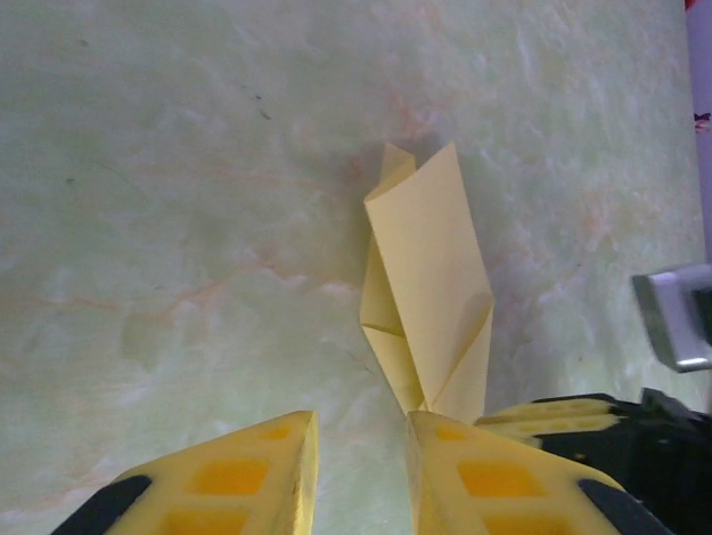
camera to the spot at pixel (273, 437) distance pls
No need to be exact.

8 centimeters or so.

What's the distance to the spot at pixel (399, 285) from the camera position? No need to be exact.

About 20 centimeters from the camera.

how far apart the spot at pixel (399, 285) and the spot at pixel (289, 201)
No need to be exact.

The distance is about 6 centimeters.

Which is the far one, the spot at pixel (231, 176) or the spot at pixel (362, 494)?

The spot at pixel (362, 494) is the more distant one.

From where this photo was taken, how far away is the spot at pixel (84, 102)? No need to be exact.

15 centimeters from the camera.

When you look at this photo, can you tell me which of the two, the spot at pixel (289, 201) or the spot at pixel (48, 468), is positioned farther away from the camera that took it?

The farther one is the spot at pixel (289, 201).

distance the spot at pixel (84, 102) and the spot at pixel (273, 437)
No need to be exact.

approx 13 centimeters

Taking depth into account, what's the distance between the spot at pixel (362, 494) and the spot at pixel (231, 176)? No need to be exact.

They're about 15 centimeters apart.

